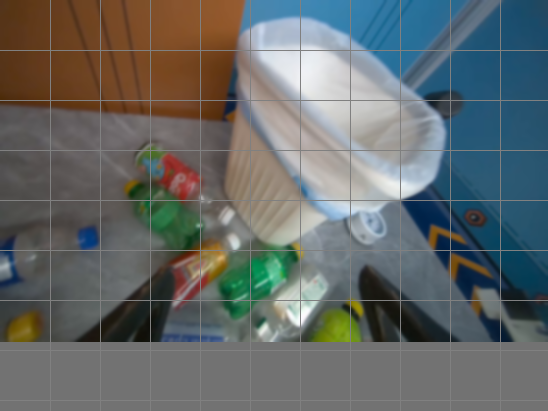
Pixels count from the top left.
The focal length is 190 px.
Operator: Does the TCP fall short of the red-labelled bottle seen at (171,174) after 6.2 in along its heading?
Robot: yes
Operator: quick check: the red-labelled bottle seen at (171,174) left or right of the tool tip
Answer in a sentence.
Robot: The lateral correction needed for the red-labelled bottle seen at (171,174) is to the left.
